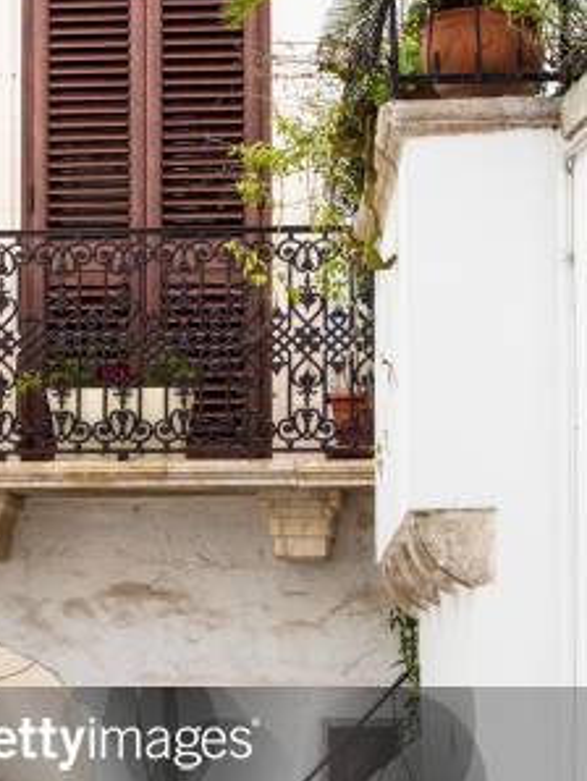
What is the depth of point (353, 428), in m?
14.320
